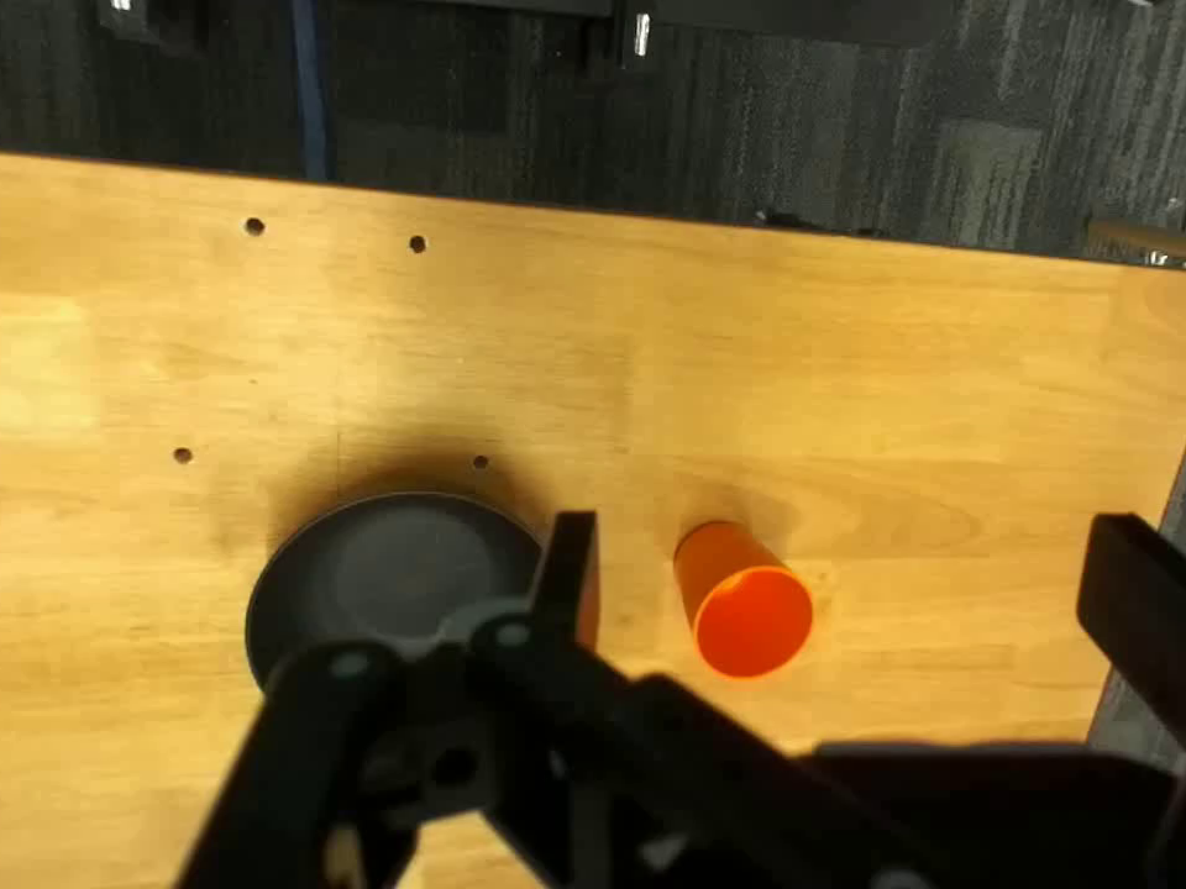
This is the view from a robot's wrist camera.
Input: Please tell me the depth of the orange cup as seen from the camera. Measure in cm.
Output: Roughly 60 cm from the viewpoint.
